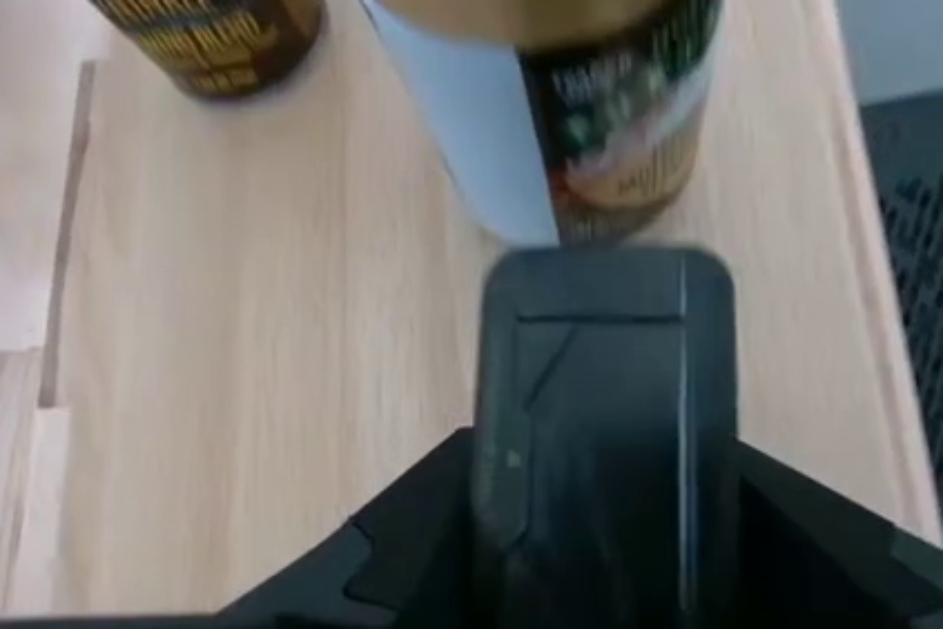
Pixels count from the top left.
What is the tan-lidded jar located at (571, 68)'s position relative to the fingertips, in the tool frame in cm?
left by 0.5, up by 5.6, forward by 0.9
Is 1 cm more than the distance from the fingertips to the dark square tin located at (607, 380)?
nope
